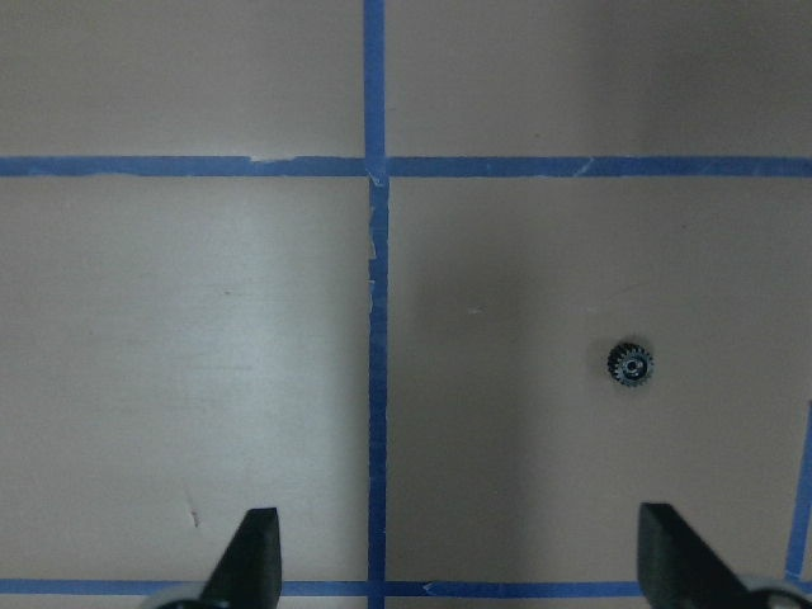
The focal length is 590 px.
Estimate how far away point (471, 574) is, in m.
0.342
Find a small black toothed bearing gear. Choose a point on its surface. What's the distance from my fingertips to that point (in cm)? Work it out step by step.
Where the fingertips would meet: at (455, 517), depth ≈ 16.0 cm
Small black toothed bearing gear: at (629, 362), depth ≈ 31.0 cm
Ahead = object depth - fingertip depth = 31.0 - 16.0 = 15.0 cm
Right of the fingertips ≈ 10.4 cm
Down from the fingertips ≈ -2.8 cm
Total distance = √(ahead² + right² + down²) = √(15.0² + 10.4² + (-2.8)²) = 18.5 cm
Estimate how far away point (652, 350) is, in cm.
31.5
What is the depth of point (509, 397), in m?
0.320
